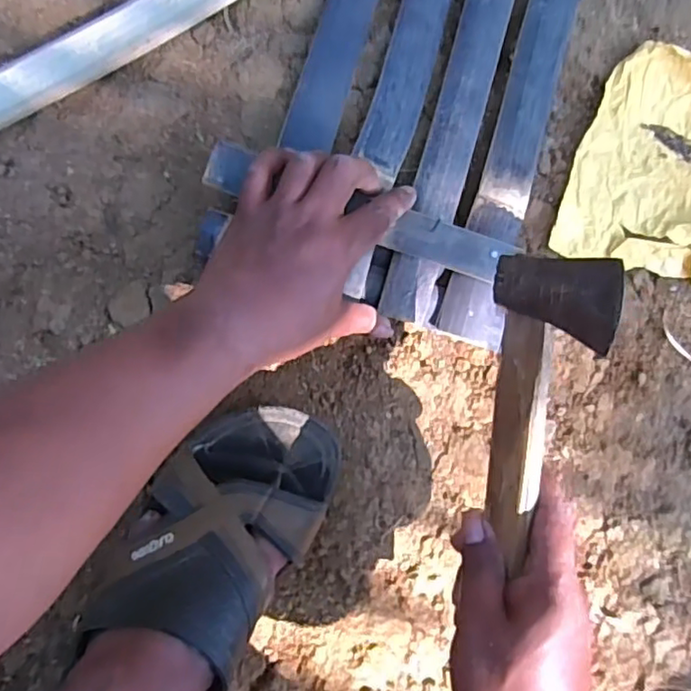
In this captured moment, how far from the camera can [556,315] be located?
31.6 cm

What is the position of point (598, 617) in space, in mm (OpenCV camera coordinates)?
(184, 196, 463)

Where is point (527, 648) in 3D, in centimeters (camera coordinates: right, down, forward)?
(9.0, 14.7, 31.6)

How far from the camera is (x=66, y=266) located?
0.433m

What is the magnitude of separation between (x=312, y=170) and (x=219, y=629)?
0.280m

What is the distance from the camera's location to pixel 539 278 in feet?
1.064

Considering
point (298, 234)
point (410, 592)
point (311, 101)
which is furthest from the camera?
point (410, 592)

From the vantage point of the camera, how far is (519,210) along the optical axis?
1.408 ft

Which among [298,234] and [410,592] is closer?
[298,234]

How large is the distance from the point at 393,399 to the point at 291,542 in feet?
0.391

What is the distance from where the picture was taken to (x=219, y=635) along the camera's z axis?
0.384 metres

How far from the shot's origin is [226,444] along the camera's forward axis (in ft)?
1.427

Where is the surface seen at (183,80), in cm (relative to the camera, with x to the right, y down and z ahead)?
(-11.6, -19.0, 43.0)

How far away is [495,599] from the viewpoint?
0.336 metres

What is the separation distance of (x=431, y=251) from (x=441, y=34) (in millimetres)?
162

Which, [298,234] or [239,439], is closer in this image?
[298,234]

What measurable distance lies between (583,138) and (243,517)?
36.1cm

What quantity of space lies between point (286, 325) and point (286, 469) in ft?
0.399

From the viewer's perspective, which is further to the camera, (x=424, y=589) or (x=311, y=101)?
(x=424, y=589)

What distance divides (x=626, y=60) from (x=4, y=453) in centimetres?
47.0

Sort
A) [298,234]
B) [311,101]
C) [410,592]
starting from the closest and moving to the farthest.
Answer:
[298,234] → [311,101] → [410,592]

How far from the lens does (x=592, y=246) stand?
1.455ft

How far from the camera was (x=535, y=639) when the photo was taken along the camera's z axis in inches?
12.49
